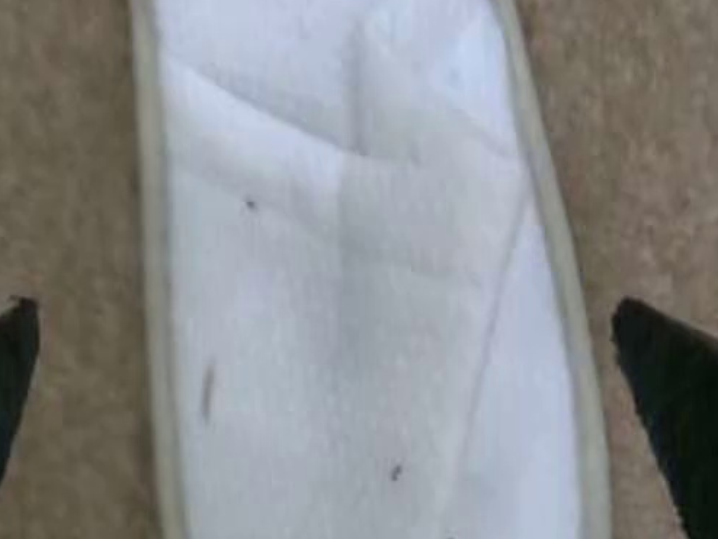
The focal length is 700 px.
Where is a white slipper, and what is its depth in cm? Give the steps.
Pixel: (365, 285)
Opposite edges: (147, 312), (576, 272)
Apparent span = sqrt((576 - 147)^2 + (312 - 272)^2) = 431 px
True span ≈ 11.4 cm
Depth = focal length * true span / apparent span = 700 * 11.4 / 431 = 18.5 cm
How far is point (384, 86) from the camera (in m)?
0.186
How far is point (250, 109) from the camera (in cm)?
18.5
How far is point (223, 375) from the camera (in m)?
0.187
